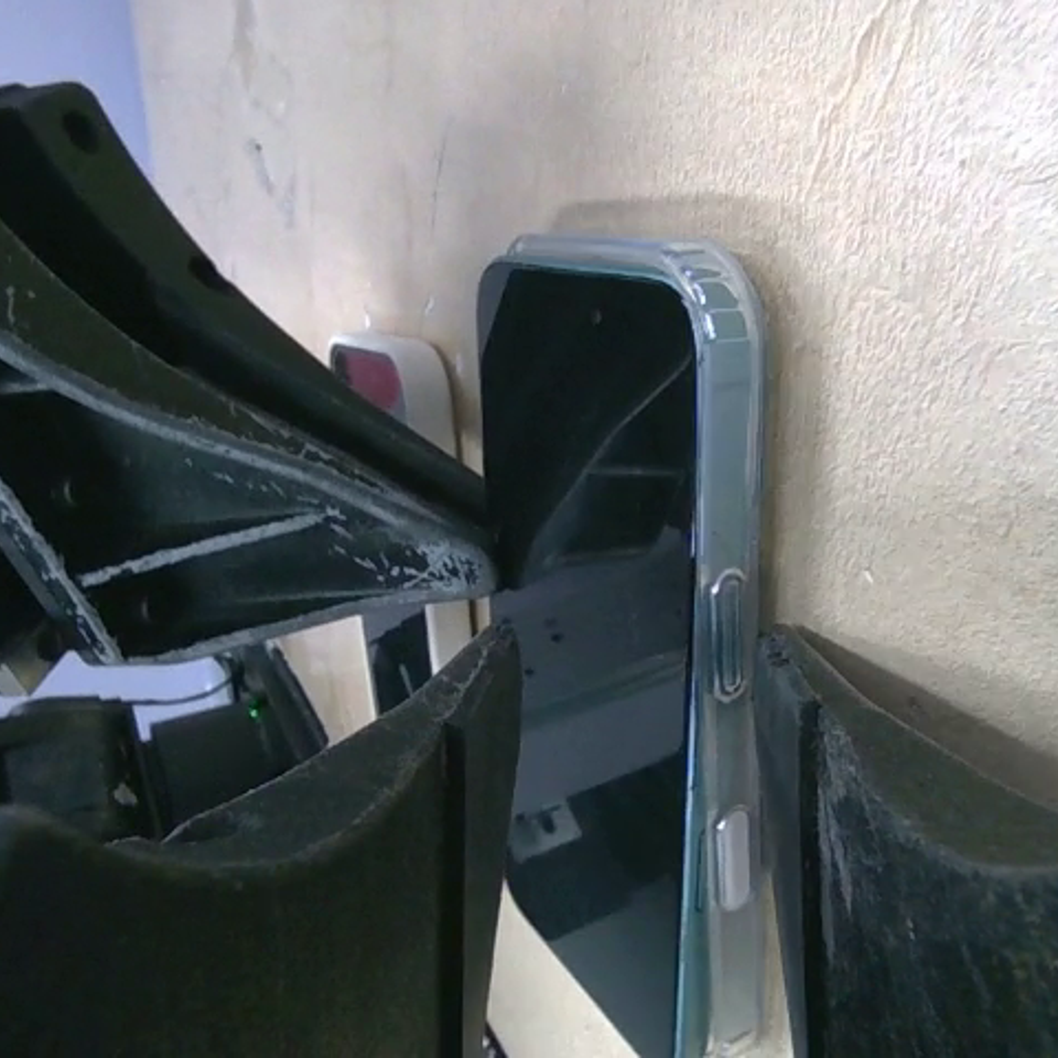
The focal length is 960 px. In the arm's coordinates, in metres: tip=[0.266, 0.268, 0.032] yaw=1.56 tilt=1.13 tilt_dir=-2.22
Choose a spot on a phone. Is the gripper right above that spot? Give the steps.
Phone: at (618, 320)
Spot straight below the gripper: (672, 633)
Error right in the image ≈ -0.017 m
Error up in the image ≈ 0.047 m
Image right, in the arm's axes = (cos(yaw), sin(yaw)) = (cos(1.56), sin(1.56)) = (0.011, 1.000)
Image up, in the arm's axes = (-sin(yaw), cos(yaw)) = (-1.000, 0.011)
Move = error right × image right + error up × image up = -0.017 × (0.011, 1.000) + 0.047 × (-1.000, 0.011) = (-0.047, -0.016) m
Goal = tip + move = (0.266, 0.268) + (-0.047, -0.016) = (0.219, 0.252) m
Length of the move = √((-0.047)² + (-0.016)²) = 0.050 m
Lined up (within 0.02 m)? 0.050 ≥ 0.02, so no
